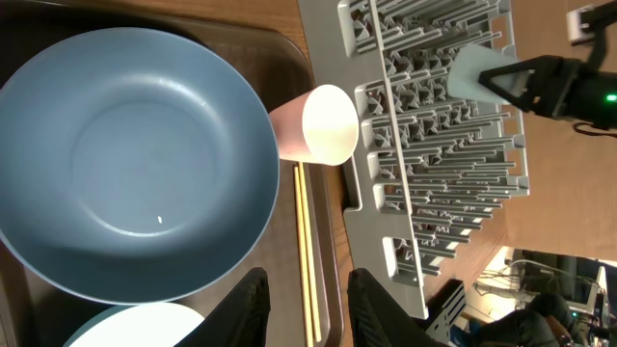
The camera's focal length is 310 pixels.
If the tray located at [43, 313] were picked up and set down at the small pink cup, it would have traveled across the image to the right.
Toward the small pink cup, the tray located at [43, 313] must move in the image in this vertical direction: up.
